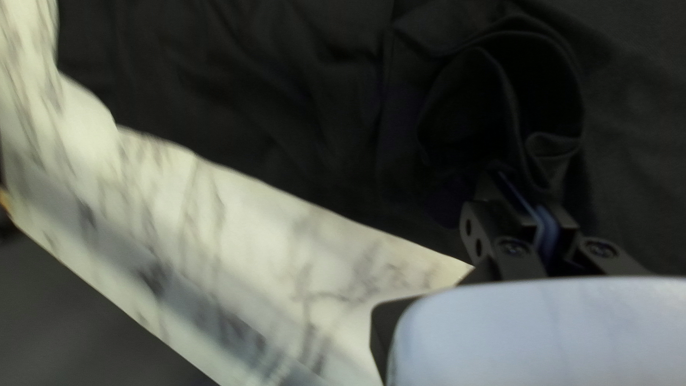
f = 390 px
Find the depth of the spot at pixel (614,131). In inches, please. 8.6 in.
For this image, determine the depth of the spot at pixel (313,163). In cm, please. 28.2 cm.
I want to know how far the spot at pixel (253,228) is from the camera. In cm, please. 38.4 cm.
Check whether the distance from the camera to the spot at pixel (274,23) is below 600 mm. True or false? True.
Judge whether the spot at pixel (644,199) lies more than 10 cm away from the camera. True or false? True.
